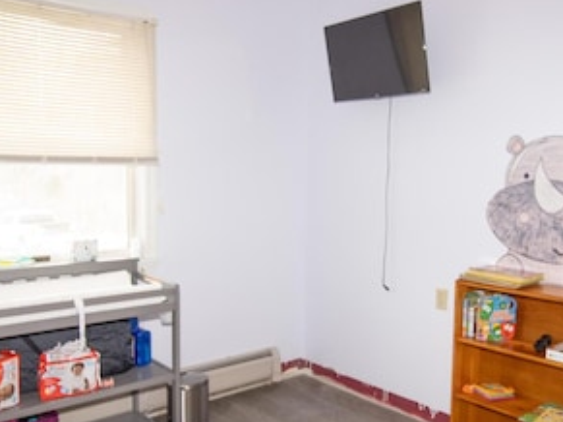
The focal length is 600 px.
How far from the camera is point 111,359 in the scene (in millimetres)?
2754

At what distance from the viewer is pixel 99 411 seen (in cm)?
303

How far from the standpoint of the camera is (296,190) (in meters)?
3.89

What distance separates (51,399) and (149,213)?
44.5 inches

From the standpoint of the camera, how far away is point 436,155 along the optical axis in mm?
3096

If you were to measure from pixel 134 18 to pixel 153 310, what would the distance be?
1510mm

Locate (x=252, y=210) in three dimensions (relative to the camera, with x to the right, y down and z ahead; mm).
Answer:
(-172, 0, 3671)

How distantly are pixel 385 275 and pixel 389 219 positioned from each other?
0.33 metres

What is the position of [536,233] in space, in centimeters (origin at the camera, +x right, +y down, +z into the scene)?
(117, 10, 266)

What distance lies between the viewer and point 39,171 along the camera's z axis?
2.98m

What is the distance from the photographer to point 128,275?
9.64 ft

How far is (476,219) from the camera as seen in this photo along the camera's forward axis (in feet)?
9.56

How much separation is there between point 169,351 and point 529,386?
189 centimetres

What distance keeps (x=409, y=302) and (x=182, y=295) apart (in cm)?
128

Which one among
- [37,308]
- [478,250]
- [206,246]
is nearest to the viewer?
[37,308]

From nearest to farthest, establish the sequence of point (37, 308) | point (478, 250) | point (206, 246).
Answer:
point (37, 308), point (478, 250), point (206, 246)

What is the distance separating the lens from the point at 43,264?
2845 mm

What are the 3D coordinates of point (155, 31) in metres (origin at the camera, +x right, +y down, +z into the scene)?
(-0.66, -0.94, 3.22)

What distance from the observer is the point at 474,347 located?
278cm

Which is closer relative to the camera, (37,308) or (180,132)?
(37,308)

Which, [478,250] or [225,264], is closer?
[478,250]

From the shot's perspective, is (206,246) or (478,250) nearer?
(478,250)

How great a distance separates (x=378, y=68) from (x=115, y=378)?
6.57ft
